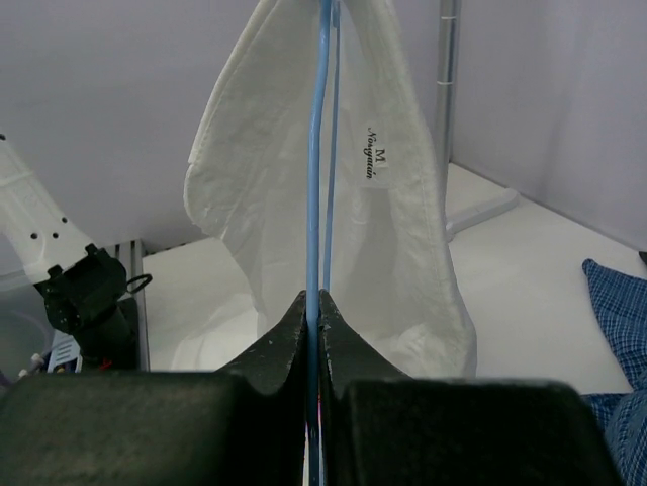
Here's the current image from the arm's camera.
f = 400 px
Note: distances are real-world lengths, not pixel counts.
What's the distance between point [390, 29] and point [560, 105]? 0.675 m
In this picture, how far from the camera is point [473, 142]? 0.891 m
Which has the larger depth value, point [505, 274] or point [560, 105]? point [560, 105]
